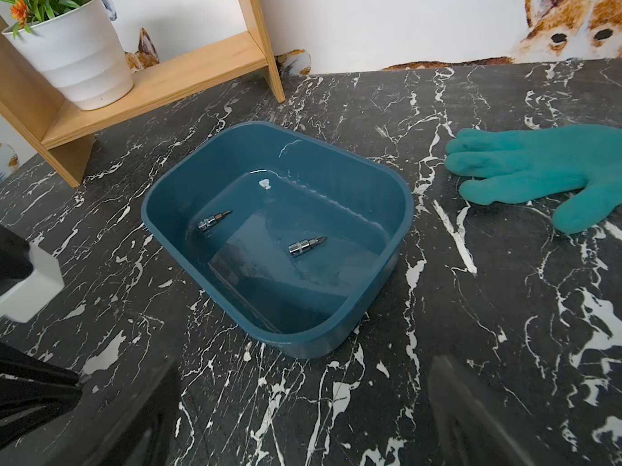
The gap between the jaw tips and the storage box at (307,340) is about 9 centimetres.
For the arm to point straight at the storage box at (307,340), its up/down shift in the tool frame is 6 centimetres down.
